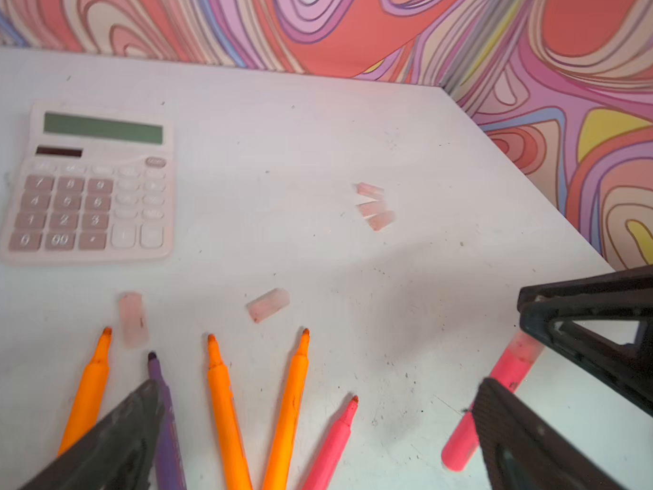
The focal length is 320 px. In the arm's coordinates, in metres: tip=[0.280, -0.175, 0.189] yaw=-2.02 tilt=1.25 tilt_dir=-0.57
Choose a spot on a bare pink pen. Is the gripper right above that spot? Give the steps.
Bare pink pen: pixel (336, 441)
Where the gripper would land: (226, 478)
Gap right in the picture ≈ 0.078 m
Gap up in the picture ≈ 0.023 m
Picture right, in the arm's axes = (cos(yaw), sin(yaw)) = (cos(-2.02), sin(-2.02)) = (-0.434, -0.901)
Picture up, in the arm's axes = (-sin(yaw), cos(yaw)) = (0.901, -0.434)
Move = gap right × picture right + gap up × picture up = 0.078 × (-0.434, -0.901) + 0.023 × (0.901, -0.434) = (-0.013, -0.080) m
Target = tip + move = (0.280, -0.175) + (-0.013, -0.080) = (0.267, -0.255) m
Distance to move = √((-0.013)² + (-0.080)²) = 0.081 m
Lined up (within 0.02 m)? 0.081 ≥ 0.02, so no
